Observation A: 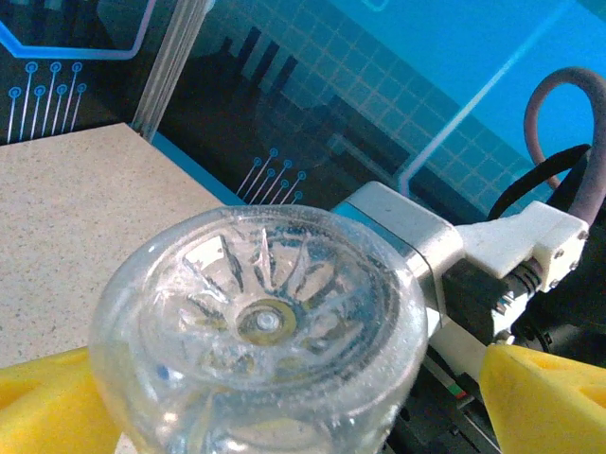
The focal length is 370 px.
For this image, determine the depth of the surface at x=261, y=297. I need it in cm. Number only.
8.0
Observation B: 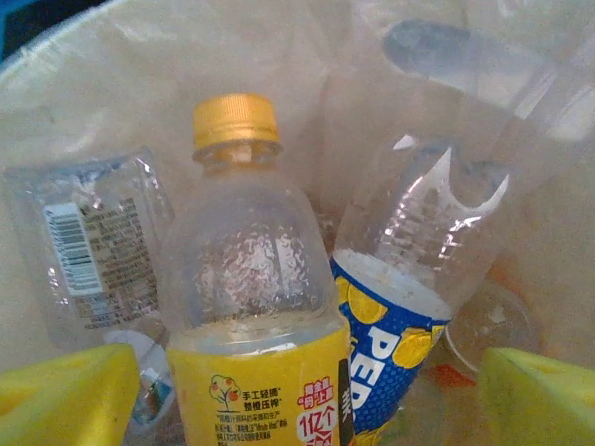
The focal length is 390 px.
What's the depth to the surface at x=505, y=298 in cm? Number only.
21.5
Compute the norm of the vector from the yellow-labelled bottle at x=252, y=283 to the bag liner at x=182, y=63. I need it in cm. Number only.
9.7
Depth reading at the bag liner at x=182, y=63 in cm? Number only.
15.5
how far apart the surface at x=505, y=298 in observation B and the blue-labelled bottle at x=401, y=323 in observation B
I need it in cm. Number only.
10.6
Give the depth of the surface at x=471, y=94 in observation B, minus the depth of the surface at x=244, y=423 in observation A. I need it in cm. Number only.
9.5
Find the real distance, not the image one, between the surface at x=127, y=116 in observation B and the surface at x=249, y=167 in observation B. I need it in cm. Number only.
7.0
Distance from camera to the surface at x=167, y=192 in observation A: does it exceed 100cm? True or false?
False.
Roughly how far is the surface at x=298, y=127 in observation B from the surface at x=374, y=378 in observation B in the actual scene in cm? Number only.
12.6
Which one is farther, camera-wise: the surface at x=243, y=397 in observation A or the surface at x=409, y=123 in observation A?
surface at x=409, y=123 in observation A
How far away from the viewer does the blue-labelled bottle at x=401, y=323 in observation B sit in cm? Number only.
14.3
